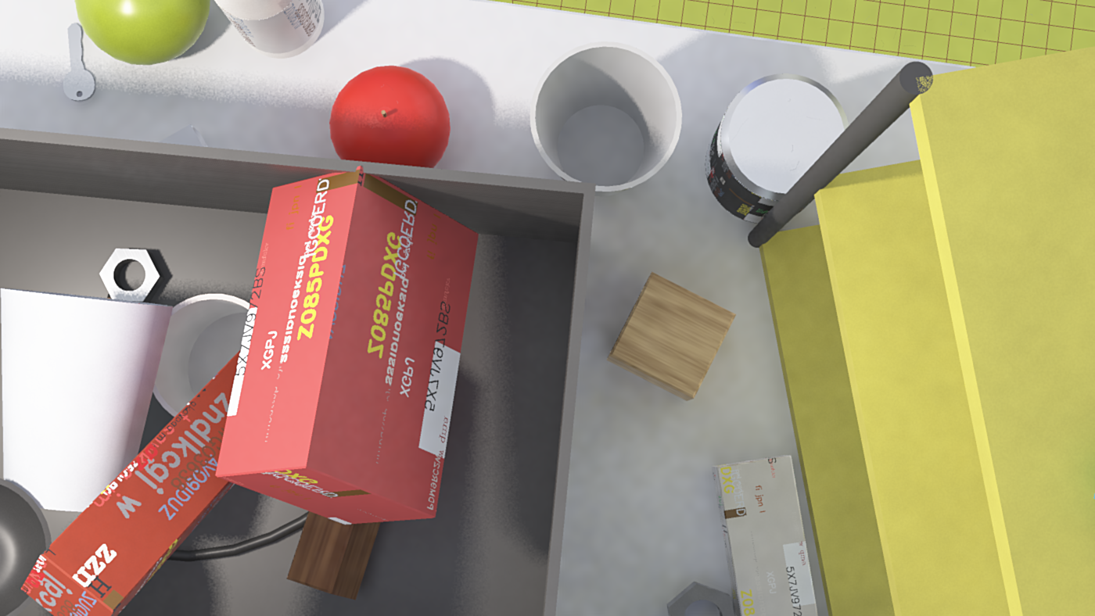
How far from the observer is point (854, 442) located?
42.42 inches

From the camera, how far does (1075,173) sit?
0.621m

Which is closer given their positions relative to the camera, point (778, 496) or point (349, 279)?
point (349, 279)

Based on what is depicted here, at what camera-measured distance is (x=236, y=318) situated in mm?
1095

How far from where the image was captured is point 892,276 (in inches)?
33.55

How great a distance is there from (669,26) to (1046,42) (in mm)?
1025

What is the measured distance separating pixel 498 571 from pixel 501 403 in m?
0.103

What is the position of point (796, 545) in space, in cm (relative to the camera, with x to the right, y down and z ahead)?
(15.0, 14.3, 105.8)

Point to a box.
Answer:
(350,351)

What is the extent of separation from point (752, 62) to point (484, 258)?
0.211 meters

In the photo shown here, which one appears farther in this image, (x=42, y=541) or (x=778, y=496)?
(x=778, y=496)

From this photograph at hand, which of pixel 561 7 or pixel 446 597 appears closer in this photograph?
pixel 446 597

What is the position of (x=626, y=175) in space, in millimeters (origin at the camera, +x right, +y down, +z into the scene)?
(50, -83, 1105)

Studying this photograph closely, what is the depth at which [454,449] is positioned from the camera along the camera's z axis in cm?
109.2

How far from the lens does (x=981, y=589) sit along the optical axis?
33.08 inches

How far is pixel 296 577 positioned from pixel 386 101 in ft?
0.948

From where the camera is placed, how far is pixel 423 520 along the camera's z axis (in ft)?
3.573

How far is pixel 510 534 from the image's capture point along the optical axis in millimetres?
1088
